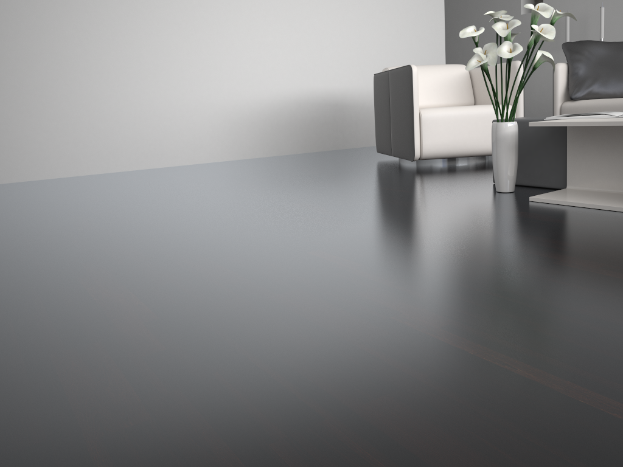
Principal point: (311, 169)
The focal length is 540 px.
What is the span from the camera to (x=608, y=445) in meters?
0.62

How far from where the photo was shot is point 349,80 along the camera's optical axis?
17.7 feet

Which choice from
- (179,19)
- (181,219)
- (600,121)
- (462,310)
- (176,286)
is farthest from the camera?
(179,19)

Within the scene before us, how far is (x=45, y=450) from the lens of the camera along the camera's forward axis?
67cm

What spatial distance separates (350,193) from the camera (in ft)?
8.40

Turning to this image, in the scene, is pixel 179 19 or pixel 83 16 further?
pixel 179 19

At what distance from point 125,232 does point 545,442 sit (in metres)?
1.61

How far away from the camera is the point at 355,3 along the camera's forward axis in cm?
536

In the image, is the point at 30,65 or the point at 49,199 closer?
the point at 49,199

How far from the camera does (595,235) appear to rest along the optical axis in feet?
5.15

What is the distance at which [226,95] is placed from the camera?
15.3 feet

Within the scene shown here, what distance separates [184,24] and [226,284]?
355cm

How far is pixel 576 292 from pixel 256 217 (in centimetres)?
123

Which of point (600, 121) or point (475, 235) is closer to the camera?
point (475, 235)

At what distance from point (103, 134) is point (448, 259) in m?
3.38

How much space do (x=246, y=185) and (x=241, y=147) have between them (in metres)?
1.78

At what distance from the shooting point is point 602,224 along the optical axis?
5.56ft

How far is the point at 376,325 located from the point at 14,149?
3589mm

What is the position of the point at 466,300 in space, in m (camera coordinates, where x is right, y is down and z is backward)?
(0.32, 0.27, -1.10)

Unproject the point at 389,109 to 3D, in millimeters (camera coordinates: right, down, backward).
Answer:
(552, -428, -3812)

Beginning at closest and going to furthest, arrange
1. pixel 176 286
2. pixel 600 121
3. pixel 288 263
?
pixel 176 286, pixel 288 263, pixel 600 121

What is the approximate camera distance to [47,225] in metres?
2.15

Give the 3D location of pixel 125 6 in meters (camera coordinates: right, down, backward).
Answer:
(-1.44, -1.25, -4.14)
